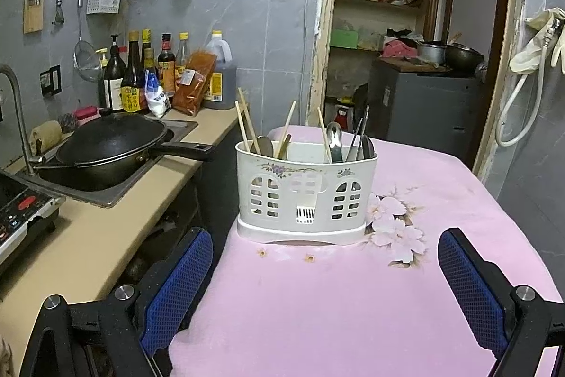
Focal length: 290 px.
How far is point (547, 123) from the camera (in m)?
0.823
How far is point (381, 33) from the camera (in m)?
2.118
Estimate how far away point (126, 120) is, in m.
0.602
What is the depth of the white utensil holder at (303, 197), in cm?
39.0
